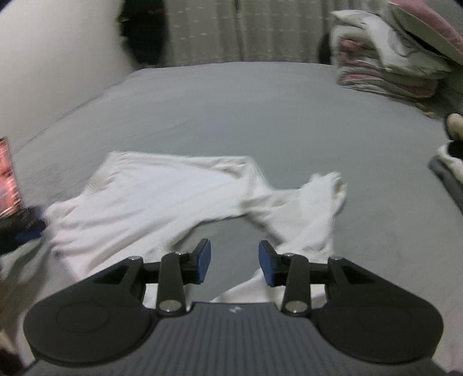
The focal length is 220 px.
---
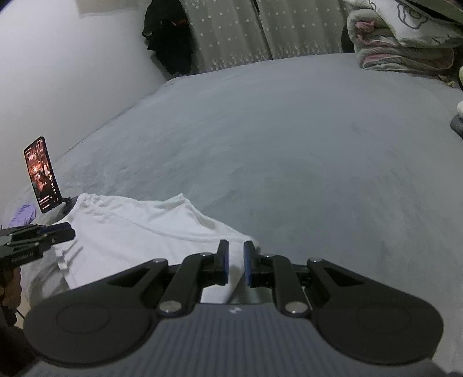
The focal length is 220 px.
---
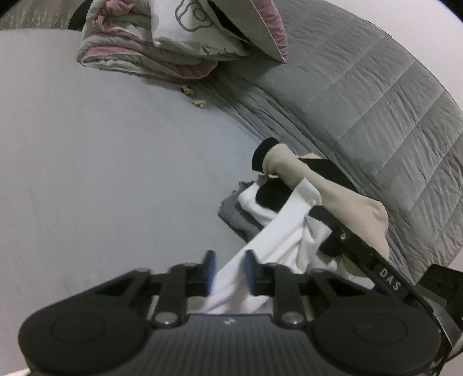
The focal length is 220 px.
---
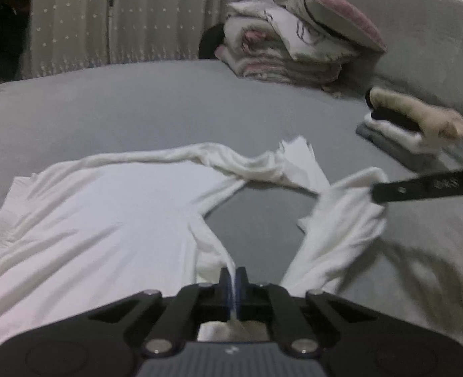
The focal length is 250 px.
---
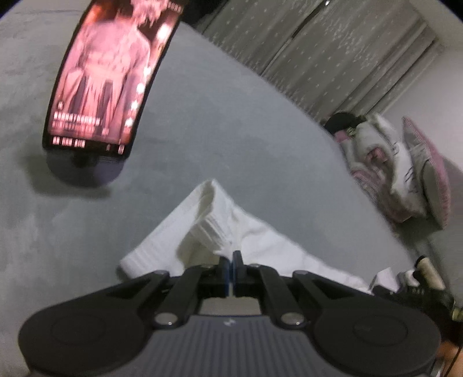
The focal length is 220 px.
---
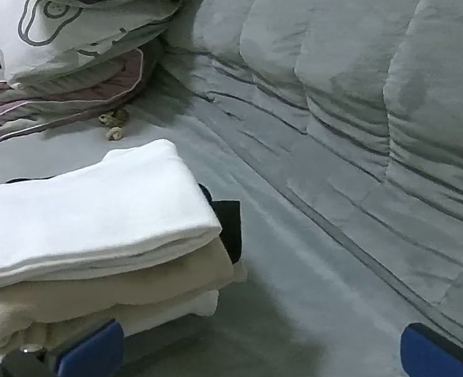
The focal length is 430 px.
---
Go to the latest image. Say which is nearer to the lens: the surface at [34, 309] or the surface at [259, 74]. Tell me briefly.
the surface at [34, 309]
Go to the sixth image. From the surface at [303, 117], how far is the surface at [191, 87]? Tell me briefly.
The distance is about 332 millimetres.
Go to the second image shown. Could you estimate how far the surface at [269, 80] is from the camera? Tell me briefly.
About 725 millimetres from the camera.
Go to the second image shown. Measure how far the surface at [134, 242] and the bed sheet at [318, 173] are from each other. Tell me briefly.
Straight line: 232 millimetres.
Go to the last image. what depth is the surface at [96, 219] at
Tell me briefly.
247 millimetres or so.
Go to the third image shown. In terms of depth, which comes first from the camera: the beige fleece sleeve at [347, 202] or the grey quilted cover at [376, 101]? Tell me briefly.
The beige fleece sleeve sits closer.
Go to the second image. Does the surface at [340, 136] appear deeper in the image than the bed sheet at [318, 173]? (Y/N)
Y
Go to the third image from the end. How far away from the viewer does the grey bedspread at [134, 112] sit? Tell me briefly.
That's 499 millimetres.
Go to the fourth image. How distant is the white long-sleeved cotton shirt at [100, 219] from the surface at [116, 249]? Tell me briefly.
Roughly 47 millimetres in a straight line.
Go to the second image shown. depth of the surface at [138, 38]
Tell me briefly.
The depth is 1841 millimetres.
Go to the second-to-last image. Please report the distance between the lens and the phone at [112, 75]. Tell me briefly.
The depth is 118 millimetres.
